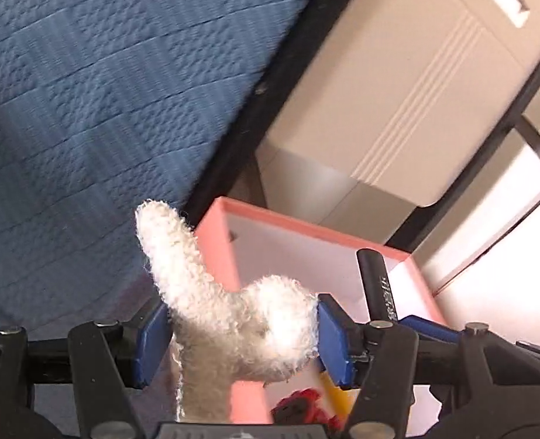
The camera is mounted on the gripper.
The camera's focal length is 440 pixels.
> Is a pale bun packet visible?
No.
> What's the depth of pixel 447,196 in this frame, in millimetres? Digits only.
576
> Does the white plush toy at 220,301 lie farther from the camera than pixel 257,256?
No.
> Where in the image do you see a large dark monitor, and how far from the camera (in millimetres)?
Not found.
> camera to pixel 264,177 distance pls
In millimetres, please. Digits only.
1380
